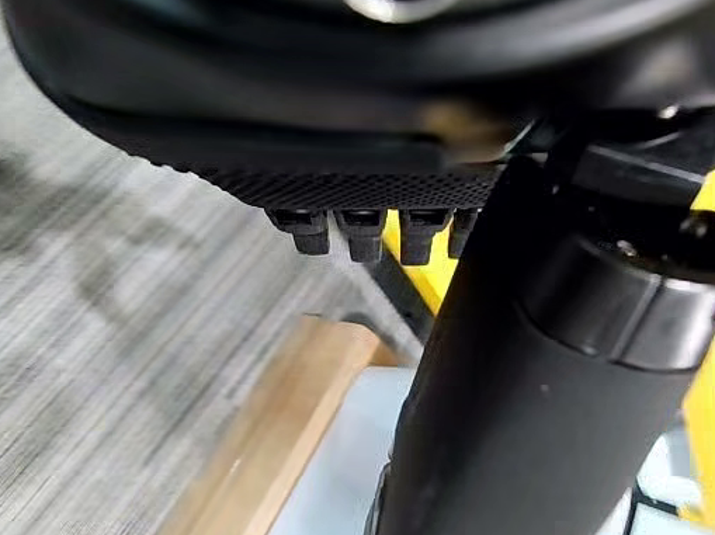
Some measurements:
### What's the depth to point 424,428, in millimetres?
The camera is 63 millimetres from point 424,428.

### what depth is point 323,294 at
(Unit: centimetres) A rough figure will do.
Roughly 81 centimetres.

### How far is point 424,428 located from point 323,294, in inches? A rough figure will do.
Just about 29 inches.

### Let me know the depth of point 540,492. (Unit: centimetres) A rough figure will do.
Its depth is about 6 centimetres.

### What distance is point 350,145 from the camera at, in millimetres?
62 millimetres from the camera.

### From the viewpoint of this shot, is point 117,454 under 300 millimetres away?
No.

